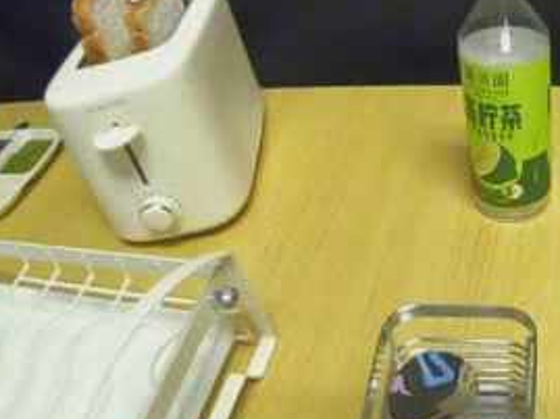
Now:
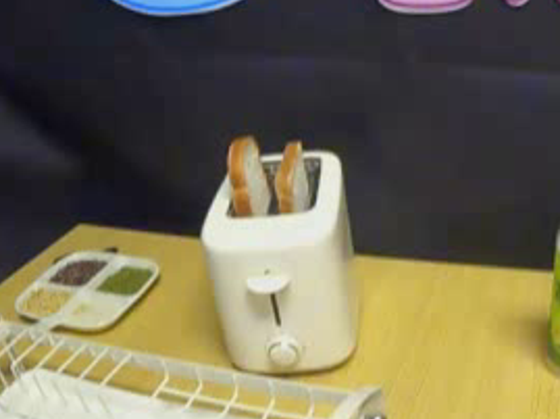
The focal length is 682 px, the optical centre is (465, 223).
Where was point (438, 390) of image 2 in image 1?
[340, 247]
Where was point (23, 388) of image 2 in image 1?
out of view
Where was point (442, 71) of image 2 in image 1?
out of view
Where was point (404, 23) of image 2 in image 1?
out of view
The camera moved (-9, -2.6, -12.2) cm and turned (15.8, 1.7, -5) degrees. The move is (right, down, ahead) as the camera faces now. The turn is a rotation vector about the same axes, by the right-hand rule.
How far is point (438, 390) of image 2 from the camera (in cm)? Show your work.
In image 1: (340, 247)
Lens distortion: too large to triangulate
Estimated depth ≈ 59.4 cm
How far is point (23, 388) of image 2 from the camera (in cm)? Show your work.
In image 1: out of view, so can't triangulate
Estimated depth ≈ 54.0 cm
